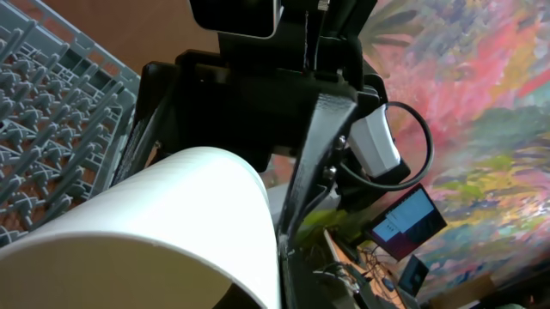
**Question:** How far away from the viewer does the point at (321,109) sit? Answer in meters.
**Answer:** 0.13 m.

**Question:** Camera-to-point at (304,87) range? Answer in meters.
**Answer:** 0.15 m.

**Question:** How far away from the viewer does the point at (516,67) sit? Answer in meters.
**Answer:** 1.21 m.

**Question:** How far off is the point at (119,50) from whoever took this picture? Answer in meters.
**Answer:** 0.71 m.

